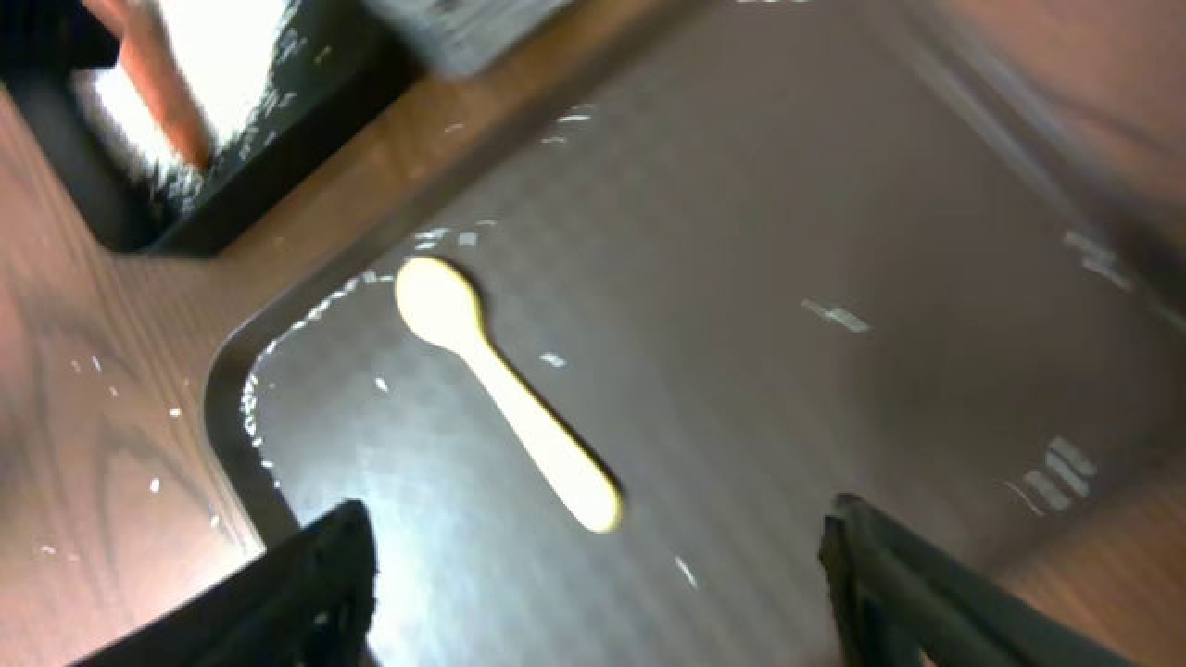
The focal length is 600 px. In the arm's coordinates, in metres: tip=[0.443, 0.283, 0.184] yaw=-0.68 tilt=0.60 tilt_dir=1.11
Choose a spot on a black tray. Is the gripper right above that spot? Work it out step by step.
Black tray: pixel (818, 280)
Spot straight below the gripper: (649, 470)
Error right in the picture ≈ 0.079 m
Error up in the picture ≈ 0.087 m
Picture right, in the arm's axes = (cos(yaw), sin(yaw)) = (cos(-0.68), sin(-0.68)) = (0.778, -0.629)
Picture up, in the arm's axes = (-sin(yaw), cos(yaw)) = (0.629, 0.778)
Move = error right · picture right + error up · picture up = 0.079 · (0.778, -0.629) + 0.087 · (0.629, 0.778) = (0.116, 0.018) m
Goal = tip + move = (0.443, 0.283) + (0.116, 0.018) = (0.559, 0.301) m
Distance to move = √(0.116² + 0.018²) = 0.117 m
Lined up (within 0.02 m)? 0.117 ≥ 0.02, so no
